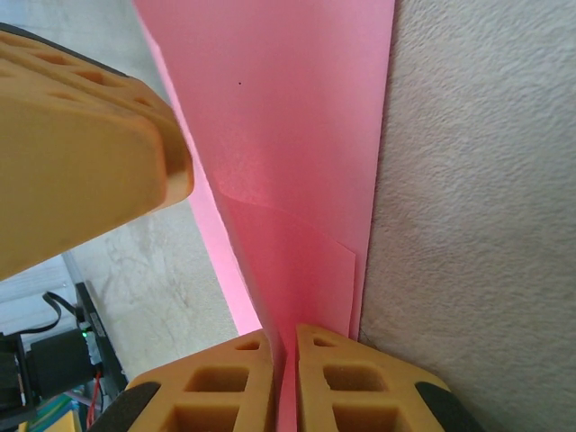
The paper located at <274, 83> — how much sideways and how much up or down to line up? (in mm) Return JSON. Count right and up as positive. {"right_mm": -4, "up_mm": 62}
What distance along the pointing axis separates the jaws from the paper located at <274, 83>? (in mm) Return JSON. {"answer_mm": 27}
